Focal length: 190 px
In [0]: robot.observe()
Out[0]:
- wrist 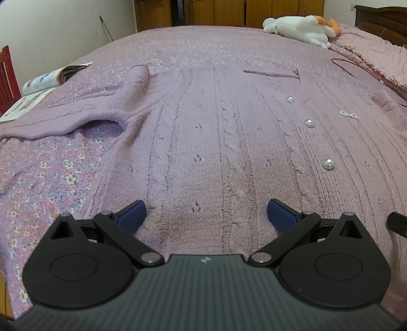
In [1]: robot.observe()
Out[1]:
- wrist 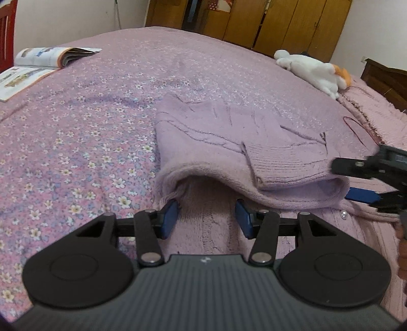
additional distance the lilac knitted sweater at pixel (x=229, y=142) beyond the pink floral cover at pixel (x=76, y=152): 67mm
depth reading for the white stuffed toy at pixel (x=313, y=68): 905mm
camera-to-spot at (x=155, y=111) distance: 260mm
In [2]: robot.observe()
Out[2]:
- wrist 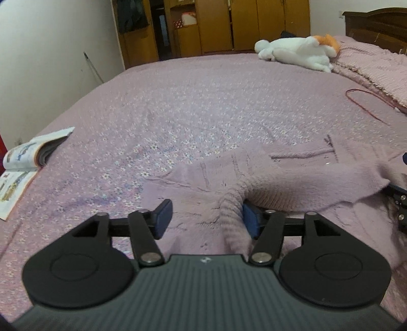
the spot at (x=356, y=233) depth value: 156mm
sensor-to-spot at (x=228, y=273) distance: 53mm
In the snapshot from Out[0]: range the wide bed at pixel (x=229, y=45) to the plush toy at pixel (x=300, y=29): 648mm
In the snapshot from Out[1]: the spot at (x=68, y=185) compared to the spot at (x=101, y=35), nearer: the spot at (x=68, y=185)
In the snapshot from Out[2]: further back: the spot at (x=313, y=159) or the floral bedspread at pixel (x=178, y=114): the floral bedspread at pixel (x=178, y=114)
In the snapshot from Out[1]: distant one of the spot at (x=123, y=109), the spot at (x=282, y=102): the spot at (x=282, y=102)
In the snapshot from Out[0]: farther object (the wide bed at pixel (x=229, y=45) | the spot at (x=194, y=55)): the wide bed at pixel (x=229, y=45)
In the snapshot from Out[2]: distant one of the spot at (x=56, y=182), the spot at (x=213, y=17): the spot at (x=213, y=17)
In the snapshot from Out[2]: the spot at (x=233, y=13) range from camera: 2016mm
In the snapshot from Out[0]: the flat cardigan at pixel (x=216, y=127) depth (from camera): 214mm
